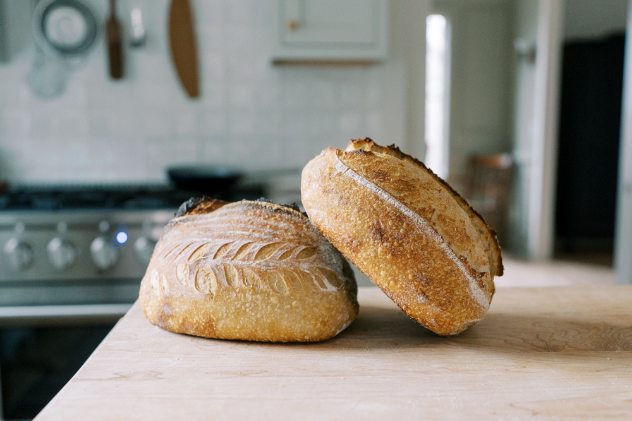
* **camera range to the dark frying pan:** 7.6 ft.
